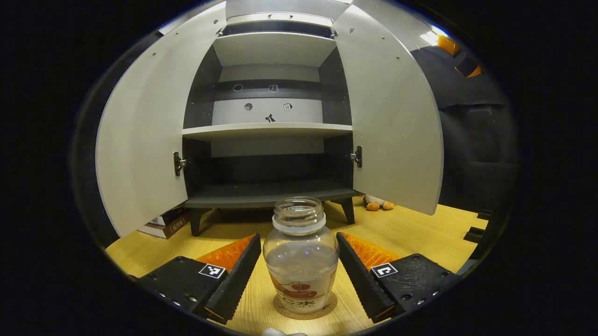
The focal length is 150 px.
Input: Quick check: how far is the spot at pixel x=351, y=221 from the spot at pixel x=254, y=173? (Unit: inches)
Output: 15.9 inches
Input: Quick check: how far is the spot at pixel x=284, y=124 from the spot at pixel x=256, y=180? (Unit: inches)
Output: 12.7 inches
Input: Quick check: how far is the spot at pixel x=231, y=162 from the spot at pixel x=405, y=176? (Unit: inches)
Output: 22.1 inches
